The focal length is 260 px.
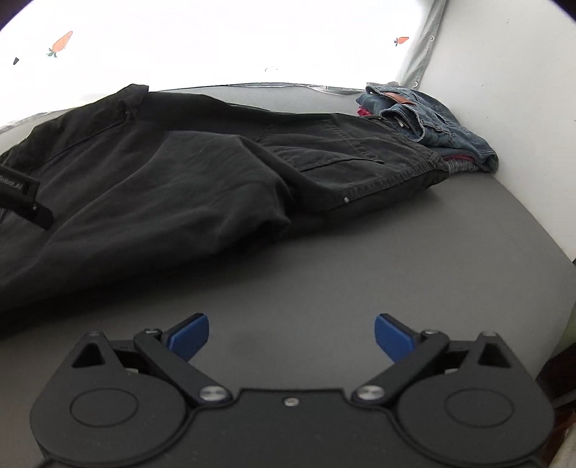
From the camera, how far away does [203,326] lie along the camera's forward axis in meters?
0.119

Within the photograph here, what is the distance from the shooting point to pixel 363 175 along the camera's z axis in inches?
10.75

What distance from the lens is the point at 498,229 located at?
37.6cm

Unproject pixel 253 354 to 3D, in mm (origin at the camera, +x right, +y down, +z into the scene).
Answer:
(-27, 70, 171)

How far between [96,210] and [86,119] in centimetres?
14.3

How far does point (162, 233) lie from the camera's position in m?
0.166

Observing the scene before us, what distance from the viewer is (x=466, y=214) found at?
37.2 cm

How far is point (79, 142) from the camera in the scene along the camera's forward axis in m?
0.207

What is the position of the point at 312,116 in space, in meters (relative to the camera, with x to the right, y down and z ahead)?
(0.029, -0.194, 0.358)

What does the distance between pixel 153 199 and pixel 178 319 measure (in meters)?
0.094

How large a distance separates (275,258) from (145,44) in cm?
47.9

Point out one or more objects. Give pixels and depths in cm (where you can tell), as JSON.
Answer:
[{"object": "white wall", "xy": [504, 90]}, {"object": "trousers", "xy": [162, 187], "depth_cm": 19.7}]

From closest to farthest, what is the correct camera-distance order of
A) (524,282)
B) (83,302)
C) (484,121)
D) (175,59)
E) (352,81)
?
(83,302), (524,282), (175,59), (484,121), (352,81)

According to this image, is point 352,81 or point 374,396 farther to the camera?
point 352,81

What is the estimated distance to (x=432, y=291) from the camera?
0.245 metres

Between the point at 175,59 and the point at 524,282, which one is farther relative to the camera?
the point at 175,59

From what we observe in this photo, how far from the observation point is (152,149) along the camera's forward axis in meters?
0.242

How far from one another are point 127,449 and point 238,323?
150mm
